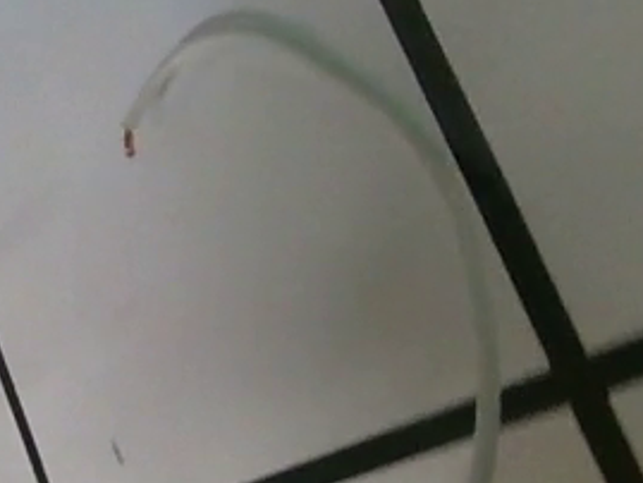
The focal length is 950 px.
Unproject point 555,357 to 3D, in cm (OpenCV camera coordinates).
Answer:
(2.2, 1.1, 9.4)

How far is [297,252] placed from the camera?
11.4 cm

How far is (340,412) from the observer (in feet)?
0.368

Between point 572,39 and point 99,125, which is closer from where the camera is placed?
point 572,39

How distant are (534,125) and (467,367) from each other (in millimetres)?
25

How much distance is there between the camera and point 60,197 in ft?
0.469

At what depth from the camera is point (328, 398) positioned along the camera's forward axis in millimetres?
113

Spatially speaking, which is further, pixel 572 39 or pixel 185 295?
pixel 185 295

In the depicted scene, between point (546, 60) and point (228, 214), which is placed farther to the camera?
point (228, 214)

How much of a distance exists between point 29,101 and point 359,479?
7.9 cm

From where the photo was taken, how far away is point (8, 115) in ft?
0.491

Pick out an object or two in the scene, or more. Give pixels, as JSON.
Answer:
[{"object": "white wire", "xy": [488, 441]}]

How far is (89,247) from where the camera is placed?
0.460 ft

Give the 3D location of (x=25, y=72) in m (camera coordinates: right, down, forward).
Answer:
(-0.046, -0.026, 0.145)

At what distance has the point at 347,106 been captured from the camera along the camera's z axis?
10.7 centimetres

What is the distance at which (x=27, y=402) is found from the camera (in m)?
0.157
